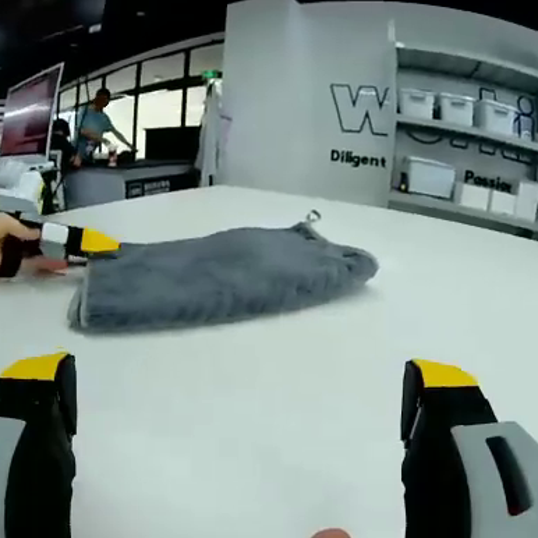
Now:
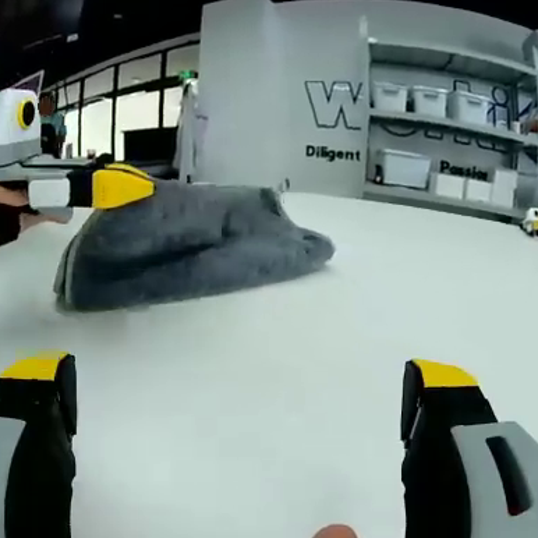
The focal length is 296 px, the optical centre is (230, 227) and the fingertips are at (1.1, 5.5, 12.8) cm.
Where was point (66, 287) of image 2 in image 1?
[81, 308]
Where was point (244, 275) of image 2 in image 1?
[281, 293]
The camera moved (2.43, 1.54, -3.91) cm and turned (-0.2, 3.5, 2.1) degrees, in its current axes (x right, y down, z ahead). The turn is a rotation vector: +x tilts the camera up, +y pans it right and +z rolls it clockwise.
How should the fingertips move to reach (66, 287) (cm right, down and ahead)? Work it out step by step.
In image 1: (81, 308)
Lens distortion: too large to triangulate
Depth by eye ≈ 27.1 cm
Right of the camera ≈ -17.2 cm
Down from the camera ≈ 6.3 cm
From the fingertips = (right, down, depth) − fingertips = (-17.2, 6.3, 27.1) − (1.1, 5.5, 12.8) = (-18.3, 0.8, 14.3) cm
Between the fingers? no
